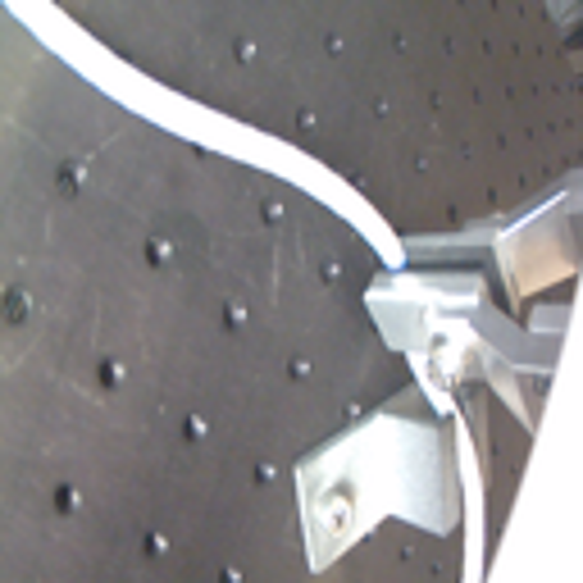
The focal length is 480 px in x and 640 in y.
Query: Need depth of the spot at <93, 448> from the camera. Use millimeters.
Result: Around 103 millimeters
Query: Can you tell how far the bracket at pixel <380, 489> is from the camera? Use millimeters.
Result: Around 154 millimeters
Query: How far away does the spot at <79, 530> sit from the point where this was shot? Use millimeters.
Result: Around 100 millimeters
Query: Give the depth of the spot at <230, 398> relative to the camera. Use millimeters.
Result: Around 124 millimeters
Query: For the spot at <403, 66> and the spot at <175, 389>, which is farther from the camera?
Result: The spot at <403, 66>
